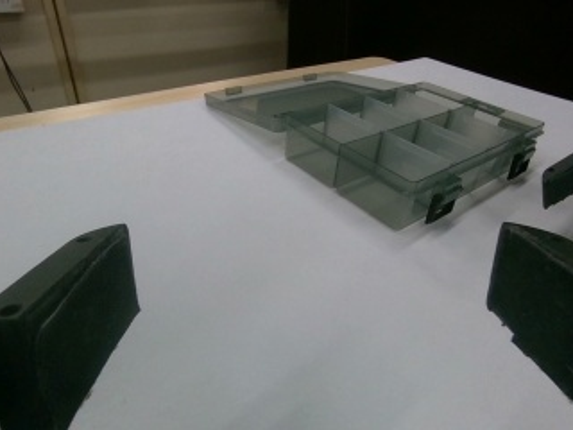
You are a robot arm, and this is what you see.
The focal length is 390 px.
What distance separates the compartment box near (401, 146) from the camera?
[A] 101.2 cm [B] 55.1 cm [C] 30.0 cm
C
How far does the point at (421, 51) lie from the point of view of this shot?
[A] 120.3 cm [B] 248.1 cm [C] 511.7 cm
A
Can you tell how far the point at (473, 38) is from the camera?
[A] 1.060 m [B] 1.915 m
A
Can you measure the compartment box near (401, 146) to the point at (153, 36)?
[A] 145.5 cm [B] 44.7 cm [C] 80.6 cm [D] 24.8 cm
A
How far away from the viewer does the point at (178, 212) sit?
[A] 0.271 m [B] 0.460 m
A
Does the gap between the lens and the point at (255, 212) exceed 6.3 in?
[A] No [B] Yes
B
